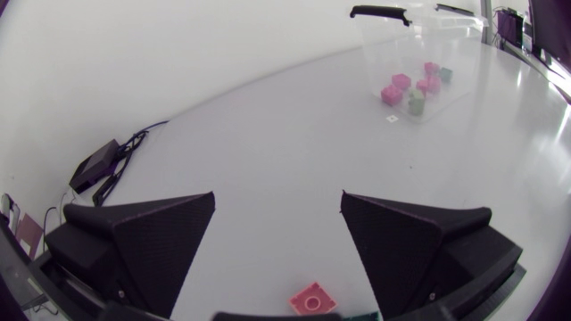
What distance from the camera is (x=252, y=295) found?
6.47 inches

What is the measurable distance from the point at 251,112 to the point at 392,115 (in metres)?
0.291

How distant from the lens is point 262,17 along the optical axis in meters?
0.487

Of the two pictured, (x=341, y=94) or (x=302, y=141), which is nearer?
(x=302, y=141)

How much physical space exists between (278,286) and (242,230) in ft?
0.281

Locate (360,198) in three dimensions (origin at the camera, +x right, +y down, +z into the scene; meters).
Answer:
(0.038, 0.024, 0.084)

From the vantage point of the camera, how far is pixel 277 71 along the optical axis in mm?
594

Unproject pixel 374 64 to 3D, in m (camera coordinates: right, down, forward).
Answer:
(0.176, -0.146, 0.315)

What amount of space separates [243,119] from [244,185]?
0.189m

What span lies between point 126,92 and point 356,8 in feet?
2.053

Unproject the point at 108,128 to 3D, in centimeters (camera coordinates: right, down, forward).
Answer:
(-56.8, -5.6, 50.5)

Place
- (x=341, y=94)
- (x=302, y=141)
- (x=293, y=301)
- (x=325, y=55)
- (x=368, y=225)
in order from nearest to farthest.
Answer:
(x=368, y=225)
(x=293, y=301)
(x=302, y=141)
(x=341, y=94)
(x=325, y=55)

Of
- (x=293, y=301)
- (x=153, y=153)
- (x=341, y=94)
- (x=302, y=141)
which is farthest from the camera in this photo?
(x=153, y=153)

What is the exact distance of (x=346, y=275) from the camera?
0.515 ft

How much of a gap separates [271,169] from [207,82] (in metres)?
0.389

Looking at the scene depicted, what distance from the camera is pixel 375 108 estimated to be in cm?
33.5

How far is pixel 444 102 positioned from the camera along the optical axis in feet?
0.953

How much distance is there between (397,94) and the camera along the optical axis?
11.91 inches

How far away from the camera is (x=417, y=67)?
0.750ft

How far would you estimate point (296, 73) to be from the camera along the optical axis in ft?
1.798

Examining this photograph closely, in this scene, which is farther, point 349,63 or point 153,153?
point 349,63

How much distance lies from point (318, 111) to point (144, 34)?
50.3 centimetres

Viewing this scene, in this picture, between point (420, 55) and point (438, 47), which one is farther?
point (420, 55)
